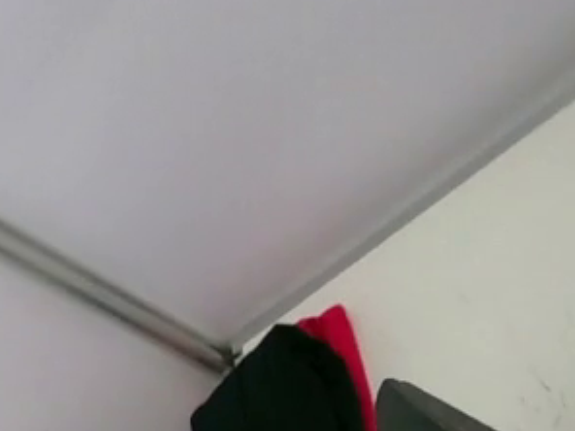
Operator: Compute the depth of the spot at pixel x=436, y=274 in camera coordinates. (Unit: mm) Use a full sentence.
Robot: The camera sees the spot at pixel x=436, y=274 at a depth of 712 millimeters.
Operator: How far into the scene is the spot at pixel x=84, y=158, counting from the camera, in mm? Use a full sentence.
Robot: The spot at pixel x=84, y=158 lies at roughly 681 millimeters from the camera.
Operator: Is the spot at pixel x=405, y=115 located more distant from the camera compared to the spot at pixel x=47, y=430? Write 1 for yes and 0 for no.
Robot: 1
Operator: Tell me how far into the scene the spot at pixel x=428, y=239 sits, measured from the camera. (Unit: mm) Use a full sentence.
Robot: The spot at pixel x=428, y=239 sits 739 millimeters from the camera.
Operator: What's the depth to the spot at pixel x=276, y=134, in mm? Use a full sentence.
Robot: Relative to the camera, the spot at pixel x=276, y=134 sits at a depth of 712 millimeters.
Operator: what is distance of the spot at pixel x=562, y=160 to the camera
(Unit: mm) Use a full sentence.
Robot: From the lens, the spot at pixel x=562, y=160 is about 689 millimeters away.
